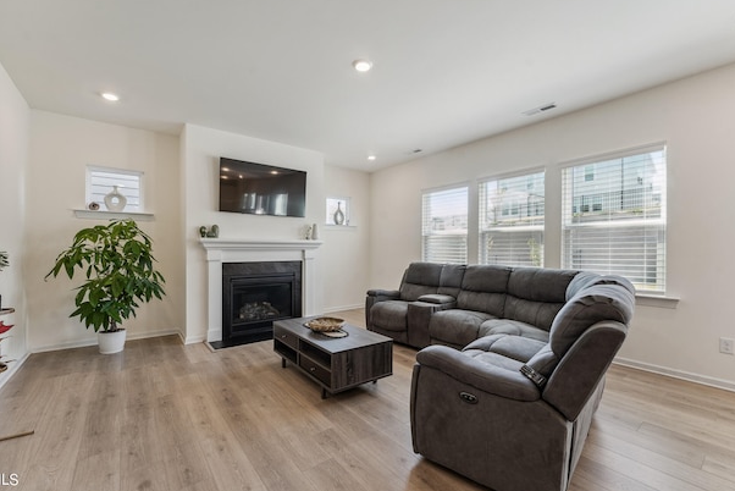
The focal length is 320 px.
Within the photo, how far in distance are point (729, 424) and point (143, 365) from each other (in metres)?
4.78

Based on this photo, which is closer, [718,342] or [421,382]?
[421,382]

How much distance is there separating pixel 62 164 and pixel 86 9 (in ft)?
8.17

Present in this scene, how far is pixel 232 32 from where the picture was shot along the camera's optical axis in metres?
2.25

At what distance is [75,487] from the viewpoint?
62.9 inches

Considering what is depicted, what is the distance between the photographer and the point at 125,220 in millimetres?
3895

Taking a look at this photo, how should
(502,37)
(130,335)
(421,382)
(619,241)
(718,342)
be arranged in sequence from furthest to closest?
(130,335), (619,241), (718,342), (502,37), (421,382)

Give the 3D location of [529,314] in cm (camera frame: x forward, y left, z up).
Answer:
(319, -161, -68)

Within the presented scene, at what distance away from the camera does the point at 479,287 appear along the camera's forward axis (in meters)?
3.75

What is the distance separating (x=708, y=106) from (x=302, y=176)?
4.46 meters

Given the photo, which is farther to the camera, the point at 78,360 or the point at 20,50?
the point at 78,360

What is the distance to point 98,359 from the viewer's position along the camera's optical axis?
3.38 m

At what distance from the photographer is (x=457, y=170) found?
484 cm

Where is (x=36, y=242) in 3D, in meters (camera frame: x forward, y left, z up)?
(3.58, 3.68, 0.04)

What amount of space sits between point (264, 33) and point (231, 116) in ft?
5.49

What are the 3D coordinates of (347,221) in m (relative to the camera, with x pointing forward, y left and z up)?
(6.08, 0.38, 0.46)

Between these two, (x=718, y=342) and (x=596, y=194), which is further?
(x=596, y=194)

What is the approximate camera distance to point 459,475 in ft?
5.54

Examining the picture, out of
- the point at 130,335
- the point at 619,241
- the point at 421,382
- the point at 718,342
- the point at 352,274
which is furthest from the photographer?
the point at 352,274

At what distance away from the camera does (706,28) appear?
2.21 m

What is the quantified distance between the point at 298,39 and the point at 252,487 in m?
2.80

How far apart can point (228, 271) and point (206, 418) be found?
2.18m

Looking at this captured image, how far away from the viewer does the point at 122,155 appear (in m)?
4.05
